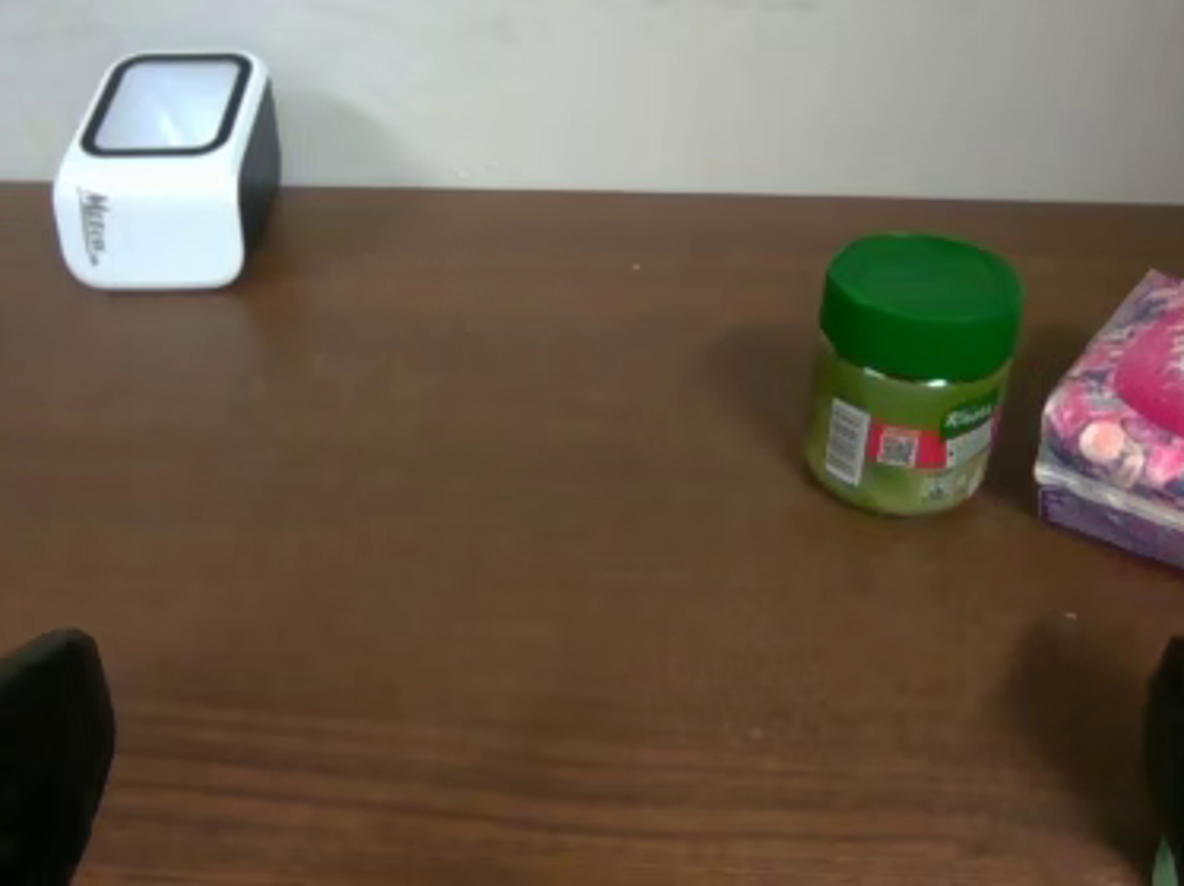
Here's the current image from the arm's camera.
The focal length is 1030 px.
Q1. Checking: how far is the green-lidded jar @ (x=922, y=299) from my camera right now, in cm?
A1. 33.5cm

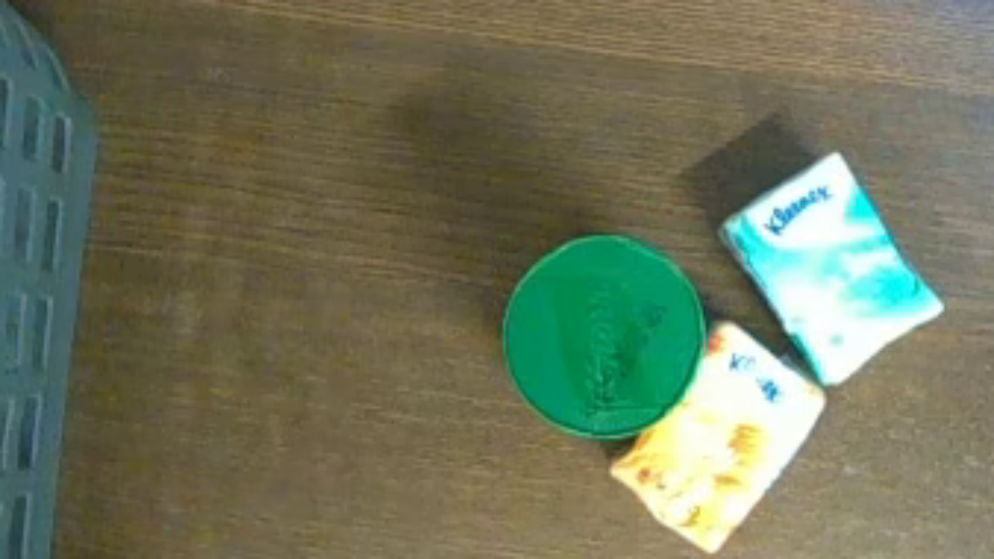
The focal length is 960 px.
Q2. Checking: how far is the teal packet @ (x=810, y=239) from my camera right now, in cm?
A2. 36.1cm

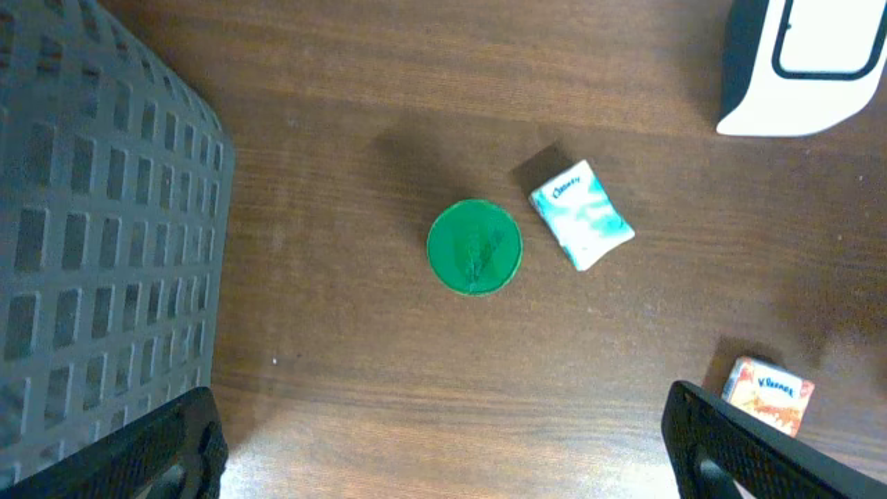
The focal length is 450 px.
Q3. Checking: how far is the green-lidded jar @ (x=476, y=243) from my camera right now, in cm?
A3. 31.0cm

